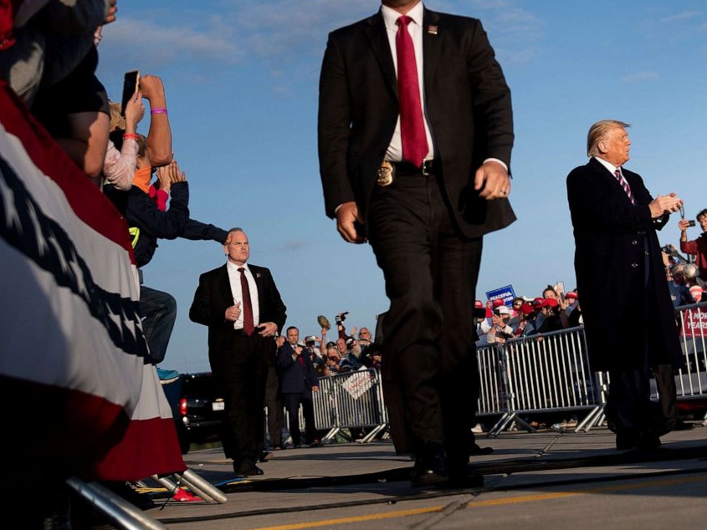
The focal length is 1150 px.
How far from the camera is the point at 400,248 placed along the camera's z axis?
4.60 metres

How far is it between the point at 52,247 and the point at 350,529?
139 centimetres

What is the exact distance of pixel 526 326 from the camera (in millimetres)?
17298

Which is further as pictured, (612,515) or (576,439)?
(576,439)

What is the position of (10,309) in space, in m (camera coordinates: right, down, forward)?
(-0.60, 0.08, 2.01)

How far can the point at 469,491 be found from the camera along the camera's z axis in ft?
14.0

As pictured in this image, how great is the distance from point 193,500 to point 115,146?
1855 mm

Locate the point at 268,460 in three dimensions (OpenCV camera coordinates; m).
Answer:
(-1.04, 2.38, 14.08)

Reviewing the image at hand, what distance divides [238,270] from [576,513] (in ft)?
24.1

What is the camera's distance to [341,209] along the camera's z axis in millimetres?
4735

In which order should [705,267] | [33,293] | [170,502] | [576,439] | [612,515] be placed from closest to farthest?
[33,293] → [612,515] → [170,502] → [576,439] → [705,267]

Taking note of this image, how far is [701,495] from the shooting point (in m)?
3.50

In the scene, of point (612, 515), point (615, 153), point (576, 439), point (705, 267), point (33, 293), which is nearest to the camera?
point (33, 293)

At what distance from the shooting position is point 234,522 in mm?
4155

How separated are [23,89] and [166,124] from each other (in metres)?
2.42

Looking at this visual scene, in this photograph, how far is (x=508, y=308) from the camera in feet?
71.9

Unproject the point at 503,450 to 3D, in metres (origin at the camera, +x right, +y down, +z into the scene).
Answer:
(1.29, 1.60, 9.97)

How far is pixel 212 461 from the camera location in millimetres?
14696

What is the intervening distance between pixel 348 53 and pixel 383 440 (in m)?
15.2

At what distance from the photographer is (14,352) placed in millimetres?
2004

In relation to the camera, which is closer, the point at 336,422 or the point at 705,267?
the point at 705,267

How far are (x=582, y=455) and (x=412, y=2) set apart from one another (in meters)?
3.54

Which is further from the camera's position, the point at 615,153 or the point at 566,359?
the point at 566,359
